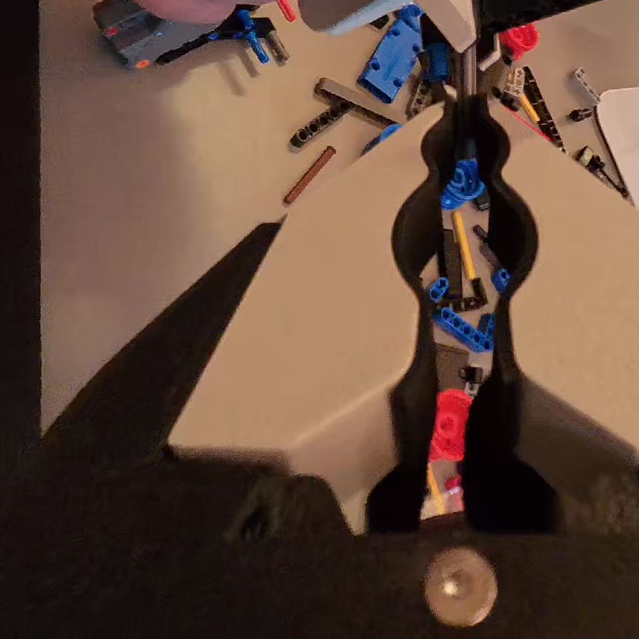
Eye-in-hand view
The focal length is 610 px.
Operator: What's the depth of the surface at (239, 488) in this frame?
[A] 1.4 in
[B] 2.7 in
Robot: B
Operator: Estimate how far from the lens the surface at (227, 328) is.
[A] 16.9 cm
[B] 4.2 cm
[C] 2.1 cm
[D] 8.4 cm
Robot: D
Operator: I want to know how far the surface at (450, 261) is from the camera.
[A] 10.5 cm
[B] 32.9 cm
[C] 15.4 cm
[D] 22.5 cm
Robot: B
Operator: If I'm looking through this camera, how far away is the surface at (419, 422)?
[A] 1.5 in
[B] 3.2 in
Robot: B
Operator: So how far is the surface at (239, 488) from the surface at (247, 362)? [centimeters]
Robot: 1.5 cm
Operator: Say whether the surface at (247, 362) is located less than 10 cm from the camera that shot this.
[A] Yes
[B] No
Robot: A
